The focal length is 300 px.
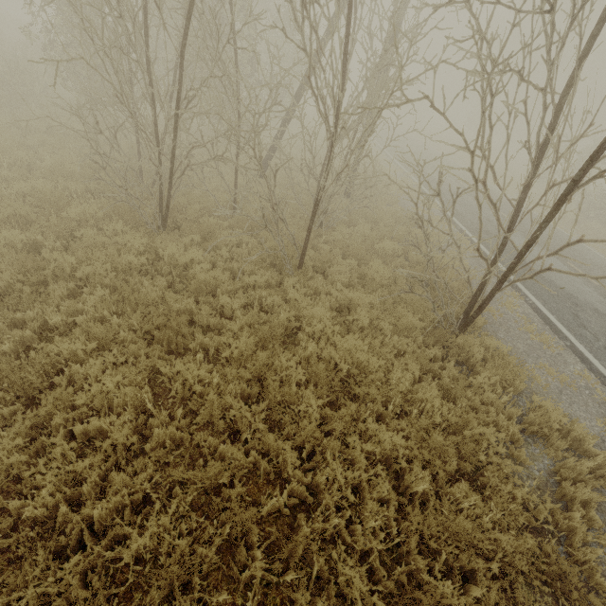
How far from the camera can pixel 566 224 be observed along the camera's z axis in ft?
58.1

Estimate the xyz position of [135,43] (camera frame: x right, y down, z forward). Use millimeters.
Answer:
(-2799, -4353, 5074)

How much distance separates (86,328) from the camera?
14.7ft

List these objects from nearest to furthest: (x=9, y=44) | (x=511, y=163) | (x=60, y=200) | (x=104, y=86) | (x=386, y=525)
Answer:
(x=386, y=525)
(x=60, y=200)
(x=104, y=86)
(x=9, y=44)
(x=511, y=163)

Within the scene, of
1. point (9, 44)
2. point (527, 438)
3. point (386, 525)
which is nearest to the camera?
point (386, 525)

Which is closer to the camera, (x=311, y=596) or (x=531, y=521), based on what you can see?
(x=311, y=596)

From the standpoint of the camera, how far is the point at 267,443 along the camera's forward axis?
399 cm

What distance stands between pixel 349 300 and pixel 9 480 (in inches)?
241

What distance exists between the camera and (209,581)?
310cm

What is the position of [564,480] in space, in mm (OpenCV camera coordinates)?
(3952, 2680, 4574)

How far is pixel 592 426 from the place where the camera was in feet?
18.7

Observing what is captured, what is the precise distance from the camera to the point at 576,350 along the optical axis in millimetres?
7406

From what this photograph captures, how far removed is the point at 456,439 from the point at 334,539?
2315mm

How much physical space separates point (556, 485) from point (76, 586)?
6125mm

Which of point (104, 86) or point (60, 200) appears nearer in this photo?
point (60, 200)

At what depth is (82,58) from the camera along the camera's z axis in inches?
159

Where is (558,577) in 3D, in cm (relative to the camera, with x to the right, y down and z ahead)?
(300, 323, 357)

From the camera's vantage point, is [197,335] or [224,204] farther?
[224,204]

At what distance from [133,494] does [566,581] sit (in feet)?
16.2

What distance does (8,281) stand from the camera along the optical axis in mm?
4984

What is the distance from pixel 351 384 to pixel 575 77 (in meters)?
5.03

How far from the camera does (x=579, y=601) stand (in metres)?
3.34

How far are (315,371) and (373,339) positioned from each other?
1505mm
